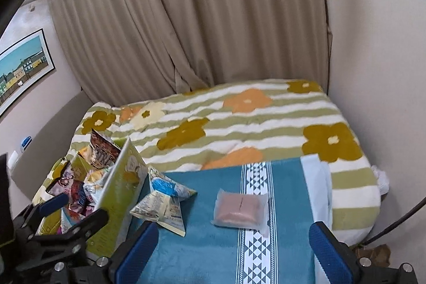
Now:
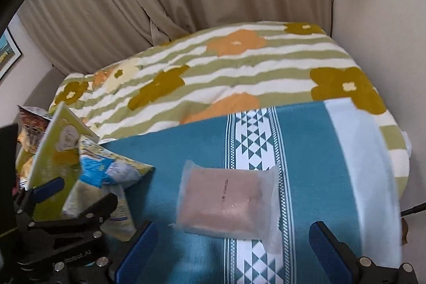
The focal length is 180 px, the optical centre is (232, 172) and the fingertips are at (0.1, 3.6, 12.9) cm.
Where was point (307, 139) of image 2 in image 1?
[288, 181]
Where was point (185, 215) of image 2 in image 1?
[219, 215]
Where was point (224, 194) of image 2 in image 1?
[241, 204]
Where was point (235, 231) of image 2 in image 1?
[246, 223]
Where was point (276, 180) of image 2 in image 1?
[267, 200]
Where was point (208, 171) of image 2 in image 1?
[232, 194]
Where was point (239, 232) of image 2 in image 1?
[248, 224]
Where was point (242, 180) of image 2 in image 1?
[250, 199]
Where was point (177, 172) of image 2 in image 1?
[212, 195]
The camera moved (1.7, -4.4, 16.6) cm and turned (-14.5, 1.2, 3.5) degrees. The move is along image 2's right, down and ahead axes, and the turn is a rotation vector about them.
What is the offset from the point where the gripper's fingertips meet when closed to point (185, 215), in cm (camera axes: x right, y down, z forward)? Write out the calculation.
Same point in image 1: (219, 215)
Lens distortion: small
With the camera's turn undone = (219, 215) rotated by (14.5, -1.2, -3.5) degrees = (217, 170)
Shift in y = 170 − 215 = -45 px
Pixels from centre = 170 − 172 = -2 px
Depth = (focal length × move down − pixels from centre × move ahead) / shift = (180 × (-4.4) − (-2) × 16.6) / (-45) = (-792 − (-33.2)) / (-45) = -758.8 / (-45) = 16.9 cm
Right of the camera ≈ -4.6 cm
Down from the camera ≈ 4.2 cm
From the fingertips = (right, down, depth) − fingertips = (-4.6, 4.2, 16.9) − (0.1, 3.6, 12.9) = (-4.7, 0.6, 4.0) cm
Between the fingers? no
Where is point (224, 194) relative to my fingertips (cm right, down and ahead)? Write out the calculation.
Same point in image 1: (241, 204)
Lens distortion: small
With the camera's turn undone = (241, 204) rotated by (14.5, -1.2, -3.5) degrees = (238, 158)
Shift in y = 158 − 194 = -36 px
Pixels from centre = 158 − 172 = -14 px
Depth = (focal length × move down − pixels from centre × move ahead) / shift = (180 × (-4.4) − (-14) × 16.6) / (-36) = (-792 − (-232.4)) / (-36) = -559.6 / (-36) = 15.5 cm
Right of the camera = (x − centre x) × depth / focal length = (224 − 232) × 15.5 / 180 = -0.7 cm
Down from the camera = (y − centre y) × depth / focal length = (194 − 172) × 15.5 / 180 = 1.9 cm
From the fingertips = (right, down, depth) − fingertips = (-0.7, 1.9, 15.5) − (0.1, 3.6, 12.9) = (-0.8, -1.7, 2.6) cm
Between the fingers? no
